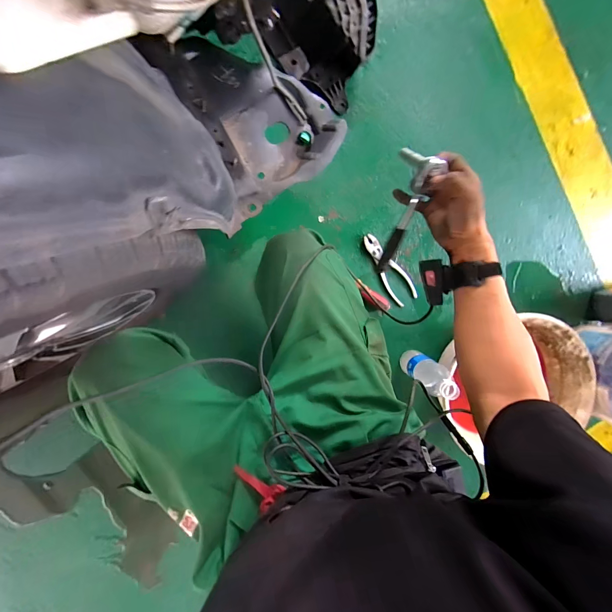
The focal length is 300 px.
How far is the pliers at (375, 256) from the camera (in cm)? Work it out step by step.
Edge pixels: (362, 237), (404, 305)
Physical span across the view ≈ 19.4 cm
Span in pixels = √((404 - 362)² + (305 - 237)²) = 80 px
Depth = focal length · physical span / span in pixels = 300 · 19.4 / 80 = 72.8 cm
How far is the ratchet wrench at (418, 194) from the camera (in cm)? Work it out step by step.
Edge pixels: (405, 147), (381, 273)
Physical span across the view ≈ 20.4 cm
Span in pixels = √((405 - 381)² + (273 - 147)²) = 128 px
Depth = focal length · physical span / span in pixels = 300 · 20.4 / 128 = 47.8 cm
